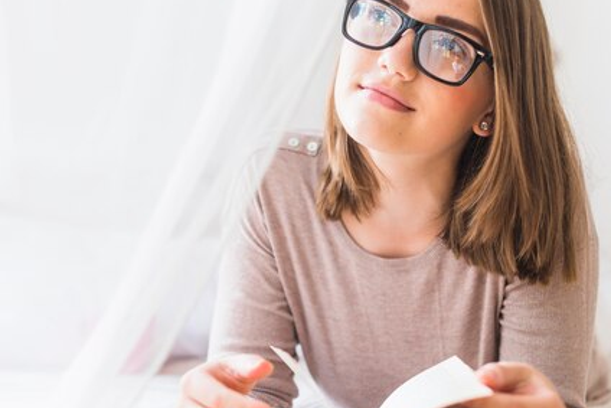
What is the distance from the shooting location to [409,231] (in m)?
1.29

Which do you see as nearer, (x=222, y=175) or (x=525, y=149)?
(x=222, y=175)

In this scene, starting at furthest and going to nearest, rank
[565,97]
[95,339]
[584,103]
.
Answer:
1. [584,103]
2. [565,97]
3. [95,339]

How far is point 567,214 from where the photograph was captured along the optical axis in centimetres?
125

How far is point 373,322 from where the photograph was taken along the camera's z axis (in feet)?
4.23

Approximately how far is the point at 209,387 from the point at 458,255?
0.44m

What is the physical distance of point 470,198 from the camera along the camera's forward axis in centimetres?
126

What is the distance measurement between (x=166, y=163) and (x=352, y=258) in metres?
0.48

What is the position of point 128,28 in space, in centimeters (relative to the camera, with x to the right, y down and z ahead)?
(-15, -15, 88)

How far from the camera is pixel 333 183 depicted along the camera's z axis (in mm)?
1282

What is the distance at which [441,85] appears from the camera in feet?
3.75

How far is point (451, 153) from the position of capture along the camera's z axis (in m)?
1.30

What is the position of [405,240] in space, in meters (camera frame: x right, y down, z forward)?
(0.12, 0.04, 1.29)

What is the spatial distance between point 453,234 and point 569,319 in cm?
17

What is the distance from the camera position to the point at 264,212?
4.30 feet

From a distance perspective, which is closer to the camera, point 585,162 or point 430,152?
point 430,152

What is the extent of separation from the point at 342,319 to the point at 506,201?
0.82 ft

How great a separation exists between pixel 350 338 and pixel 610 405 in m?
0.41

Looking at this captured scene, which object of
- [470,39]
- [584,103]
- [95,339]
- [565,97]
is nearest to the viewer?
[95,339]

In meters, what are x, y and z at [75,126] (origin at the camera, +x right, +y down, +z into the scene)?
(-0.20, -0.07, 0.88)

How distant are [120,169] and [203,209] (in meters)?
0.09

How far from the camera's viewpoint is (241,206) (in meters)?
0.86

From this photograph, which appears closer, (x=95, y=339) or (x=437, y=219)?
(x=95, y=339)
